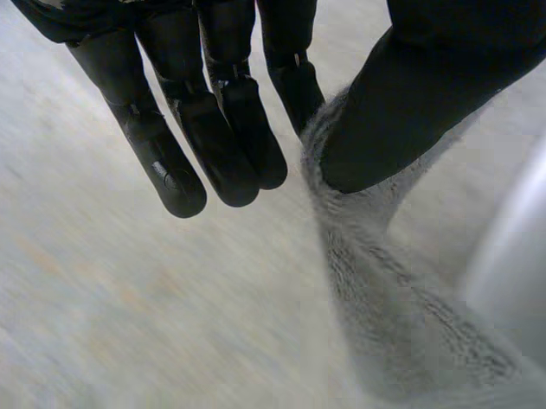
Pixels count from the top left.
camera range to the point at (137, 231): 57.7 cm.
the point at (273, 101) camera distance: 65.7 cm.
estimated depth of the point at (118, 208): 58.5 cm.
